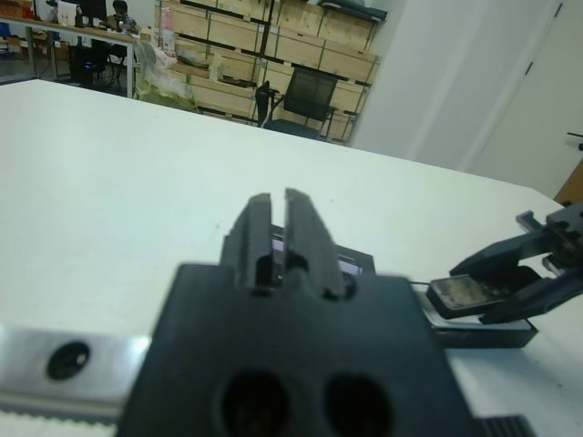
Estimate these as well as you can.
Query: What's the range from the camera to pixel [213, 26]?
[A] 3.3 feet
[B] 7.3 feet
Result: B
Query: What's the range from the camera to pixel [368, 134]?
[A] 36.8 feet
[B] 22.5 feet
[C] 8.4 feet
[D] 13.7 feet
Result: C
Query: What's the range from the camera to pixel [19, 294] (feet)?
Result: 0.5 feet
